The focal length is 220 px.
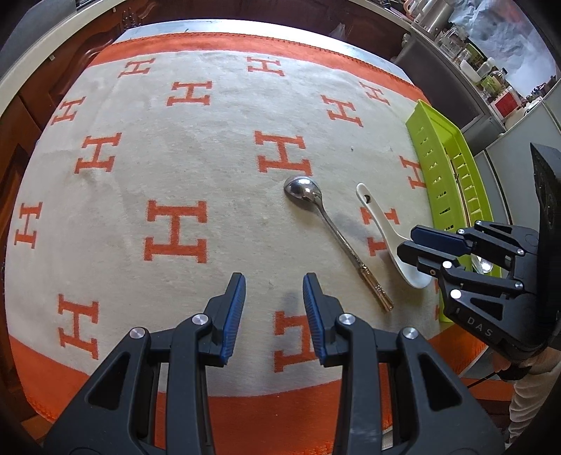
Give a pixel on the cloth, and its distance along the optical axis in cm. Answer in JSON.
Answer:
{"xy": [175, 158], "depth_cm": 15.9}

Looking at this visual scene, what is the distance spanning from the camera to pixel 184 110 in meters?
0.18

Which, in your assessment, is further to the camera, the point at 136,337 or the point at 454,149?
the point at 454,149

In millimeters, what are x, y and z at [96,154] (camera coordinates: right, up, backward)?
(-164, 60, -141)

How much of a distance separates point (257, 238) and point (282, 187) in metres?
0.05

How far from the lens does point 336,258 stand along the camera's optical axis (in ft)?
0.53

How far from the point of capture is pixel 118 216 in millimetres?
132

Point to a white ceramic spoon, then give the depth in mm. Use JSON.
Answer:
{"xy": [382, 224], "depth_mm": 159}

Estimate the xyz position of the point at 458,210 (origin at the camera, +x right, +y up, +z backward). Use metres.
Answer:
(0.193, 0.010, -0.165)

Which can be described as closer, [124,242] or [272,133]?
[124,242]

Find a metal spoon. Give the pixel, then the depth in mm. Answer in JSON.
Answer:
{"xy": [330, 224], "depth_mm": 167}

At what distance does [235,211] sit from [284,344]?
102 millimetres

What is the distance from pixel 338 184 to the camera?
186 millimetres

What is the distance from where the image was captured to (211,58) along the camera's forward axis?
215 millimetres

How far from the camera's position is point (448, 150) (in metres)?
0.27

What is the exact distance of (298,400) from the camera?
0.381 ft

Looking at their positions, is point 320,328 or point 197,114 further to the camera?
point 197,114

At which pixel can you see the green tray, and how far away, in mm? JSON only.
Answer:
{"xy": [431, 147], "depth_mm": 209}

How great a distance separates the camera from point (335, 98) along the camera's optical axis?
234 mm

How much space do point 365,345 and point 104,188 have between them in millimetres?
200

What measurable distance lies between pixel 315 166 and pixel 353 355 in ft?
0.52
